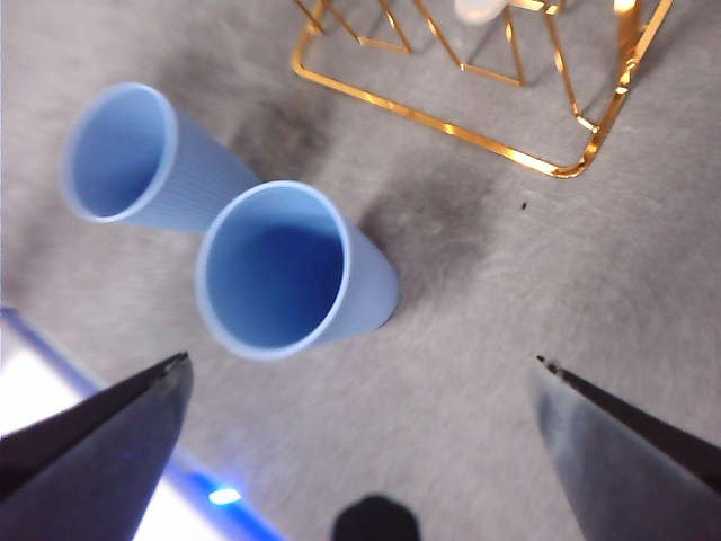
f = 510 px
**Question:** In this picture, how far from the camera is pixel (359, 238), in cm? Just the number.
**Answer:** 25.3

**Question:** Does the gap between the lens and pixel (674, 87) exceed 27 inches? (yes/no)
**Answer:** no

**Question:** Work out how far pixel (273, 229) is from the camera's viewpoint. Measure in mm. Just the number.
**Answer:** 287

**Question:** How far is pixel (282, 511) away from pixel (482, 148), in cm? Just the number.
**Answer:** 26.6

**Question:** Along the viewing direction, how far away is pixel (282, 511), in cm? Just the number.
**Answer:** 33.2

